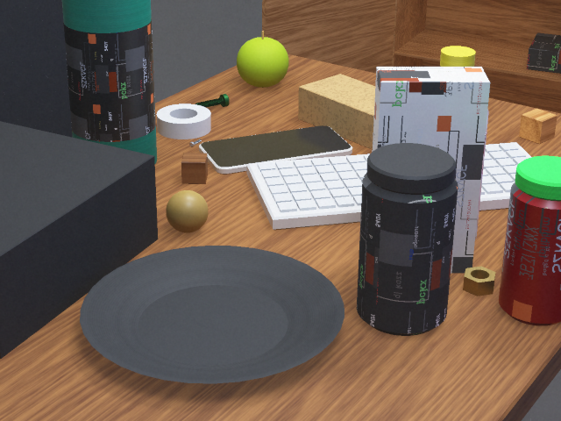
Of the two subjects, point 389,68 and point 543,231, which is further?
point 389,68

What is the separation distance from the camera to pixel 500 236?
106.7 cm

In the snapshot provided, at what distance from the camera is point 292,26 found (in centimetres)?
239.7

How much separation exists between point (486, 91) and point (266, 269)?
239 mm

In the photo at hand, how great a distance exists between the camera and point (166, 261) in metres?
0.985

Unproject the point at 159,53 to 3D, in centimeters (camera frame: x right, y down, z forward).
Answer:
(-42.9, -56.0, 403.7)

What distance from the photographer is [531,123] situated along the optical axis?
4.154ft

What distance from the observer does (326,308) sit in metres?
0.918

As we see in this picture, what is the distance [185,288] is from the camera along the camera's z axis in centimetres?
96.5

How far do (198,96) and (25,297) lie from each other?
555 mm

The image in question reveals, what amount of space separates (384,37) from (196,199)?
1.644 meters

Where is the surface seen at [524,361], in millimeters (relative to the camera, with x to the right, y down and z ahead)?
(189, 117, 879)

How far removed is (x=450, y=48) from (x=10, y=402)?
0.479m

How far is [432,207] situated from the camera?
2.807 feet

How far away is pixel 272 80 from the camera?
1.400m

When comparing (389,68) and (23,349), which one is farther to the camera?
(389,68)

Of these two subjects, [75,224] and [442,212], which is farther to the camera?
[75,224]
